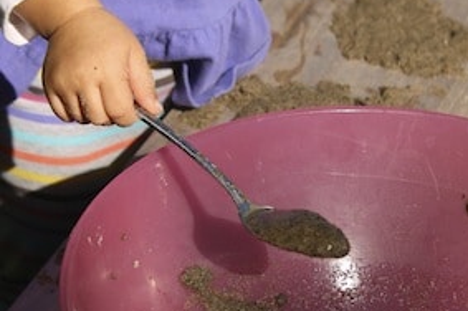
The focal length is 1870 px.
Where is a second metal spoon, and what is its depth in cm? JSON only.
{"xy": [265, 215], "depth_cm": 102.7}
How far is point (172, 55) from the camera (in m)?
1.21
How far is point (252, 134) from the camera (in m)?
1.05
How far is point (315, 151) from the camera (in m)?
1.07
